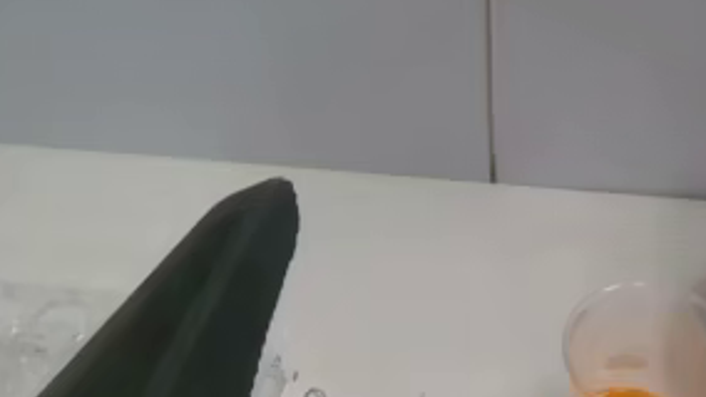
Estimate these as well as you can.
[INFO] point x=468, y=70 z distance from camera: 518 millimeters
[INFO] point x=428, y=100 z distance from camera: 543 millimeters
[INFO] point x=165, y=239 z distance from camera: 584 millimeters
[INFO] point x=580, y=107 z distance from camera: 515 millimeters
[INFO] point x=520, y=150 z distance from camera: 553 millimeters
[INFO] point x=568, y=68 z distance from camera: 496 millimeters
